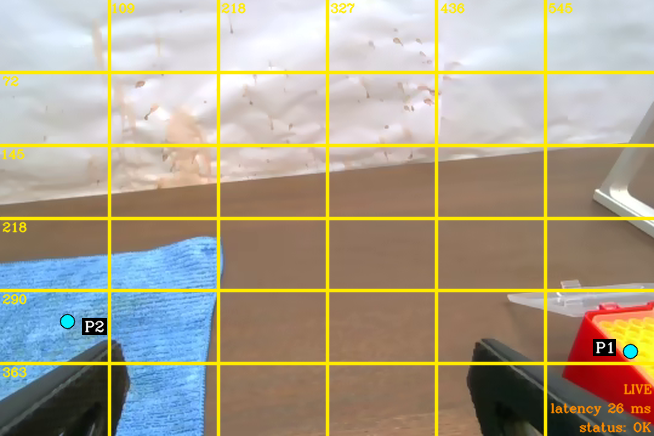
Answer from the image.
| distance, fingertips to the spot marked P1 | 10 inches. |
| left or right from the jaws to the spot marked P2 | Left. |
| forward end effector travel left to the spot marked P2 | 8 inches. |
